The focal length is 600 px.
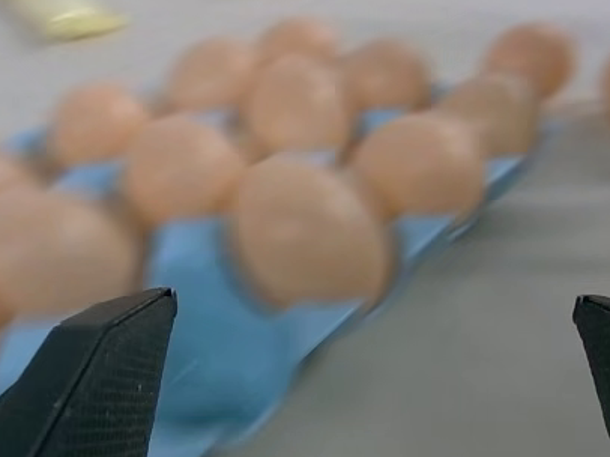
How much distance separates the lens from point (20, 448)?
0.06 meters

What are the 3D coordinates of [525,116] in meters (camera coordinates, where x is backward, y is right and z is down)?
(-0.216, 0.080, -0.041)

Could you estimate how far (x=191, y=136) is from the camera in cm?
17.4

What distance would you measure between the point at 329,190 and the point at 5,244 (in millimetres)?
80

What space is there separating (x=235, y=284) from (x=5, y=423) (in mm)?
94

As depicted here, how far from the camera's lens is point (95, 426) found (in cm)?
6.9

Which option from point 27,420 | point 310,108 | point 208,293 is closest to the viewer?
point 27,420

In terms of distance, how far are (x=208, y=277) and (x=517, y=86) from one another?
140 mm

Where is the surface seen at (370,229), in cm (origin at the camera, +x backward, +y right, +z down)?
(-15.8, 1.7, 0.0)

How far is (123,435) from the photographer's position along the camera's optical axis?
7.7cm

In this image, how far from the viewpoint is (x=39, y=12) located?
0.39 metres

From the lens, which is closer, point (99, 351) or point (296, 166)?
point (99, 351)

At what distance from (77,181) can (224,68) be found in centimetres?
7.5

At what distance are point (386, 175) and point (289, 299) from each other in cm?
5.4

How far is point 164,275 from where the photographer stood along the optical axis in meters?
0.15

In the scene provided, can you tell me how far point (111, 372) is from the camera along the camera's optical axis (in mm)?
74

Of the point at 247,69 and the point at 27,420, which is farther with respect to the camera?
the point at 247,69

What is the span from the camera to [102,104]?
19.8 centimetres

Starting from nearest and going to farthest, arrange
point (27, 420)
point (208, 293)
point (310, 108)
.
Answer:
1. point (27, 420)
2. point (208, 293)
3. point (310, 108)

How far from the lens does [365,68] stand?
236mm

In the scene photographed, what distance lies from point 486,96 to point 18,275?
6.53 inches

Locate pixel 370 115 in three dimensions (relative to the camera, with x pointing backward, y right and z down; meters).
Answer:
(-0.223, 0.024, -0.042)
